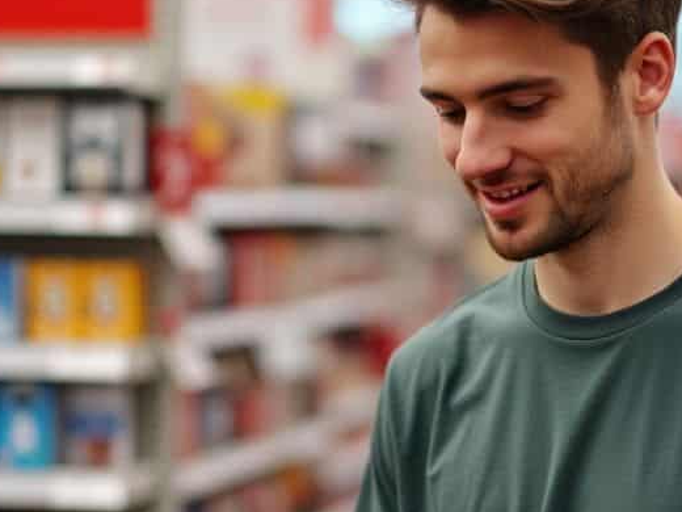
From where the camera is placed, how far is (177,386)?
164 inches

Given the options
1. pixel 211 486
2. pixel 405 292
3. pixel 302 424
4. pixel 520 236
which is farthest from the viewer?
pixel 405 292

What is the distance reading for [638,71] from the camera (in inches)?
70.7

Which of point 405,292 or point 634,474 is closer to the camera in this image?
point 634,474

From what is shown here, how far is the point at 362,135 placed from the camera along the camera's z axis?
7085 mm

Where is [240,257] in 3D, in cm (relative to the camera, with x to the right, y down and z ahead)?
(-30, 1, 528)

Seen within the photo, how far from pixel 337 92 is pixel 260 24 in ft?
1.40

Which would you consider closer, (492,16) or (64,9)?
(492,16)

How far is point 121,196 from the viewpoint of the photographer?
13.3 ft

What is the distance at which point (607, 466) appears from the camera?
1767 millimetres

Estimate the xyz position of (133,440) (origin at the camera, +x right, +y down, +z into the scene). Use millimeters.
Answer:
(-485, 431, 4119)

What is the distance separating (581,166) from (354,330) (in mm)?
5359

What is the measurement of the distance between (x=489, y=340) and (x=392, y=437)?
0.56ft

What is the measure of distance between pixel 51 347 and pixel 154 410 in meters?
0.32

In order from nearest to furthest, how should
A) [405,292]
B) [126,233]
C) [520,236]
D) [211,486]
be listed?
[520,236] → [126,233] → [211,486] → [405,292]

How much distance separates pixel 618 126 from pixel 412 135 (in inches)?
229

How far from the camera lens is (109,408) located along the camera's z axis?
4.06 meters

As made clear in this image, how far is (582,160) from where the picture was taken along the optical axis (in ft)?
5.73

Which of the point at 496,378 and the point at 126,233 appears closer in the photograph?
the point at 496,378

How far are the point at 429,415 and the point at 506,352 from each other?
0.45 ft

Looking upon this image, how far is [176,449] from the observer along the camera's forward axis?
4.18m

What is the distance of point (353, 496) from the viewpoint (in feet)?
21.7

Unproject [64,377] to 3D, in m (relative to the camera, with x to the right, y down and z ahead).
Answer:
(-0.62, 0.27, 3.97)
